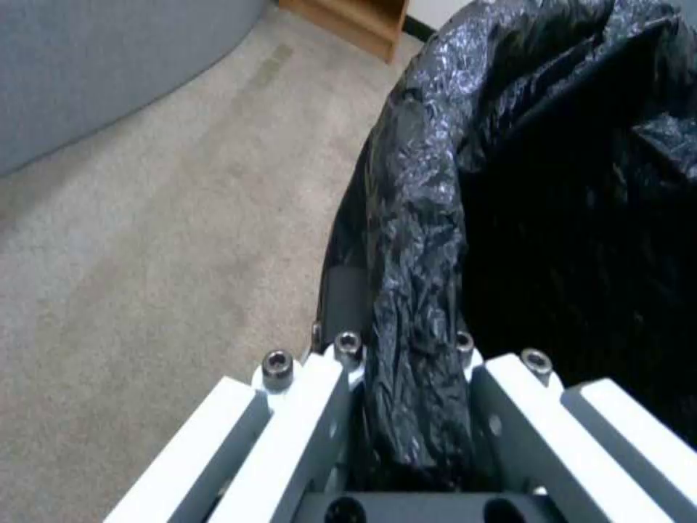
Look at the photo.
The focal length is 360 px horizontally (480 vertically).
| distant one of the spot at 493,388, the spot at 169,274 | The spot at 169,274 |
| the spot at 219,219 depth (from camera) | 58 cm |
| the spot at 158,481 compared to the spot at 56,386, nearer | The spot at 158,481 |
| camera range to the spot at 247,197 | 63 cm |
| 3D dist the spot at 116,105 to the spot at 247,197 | 25 cm |
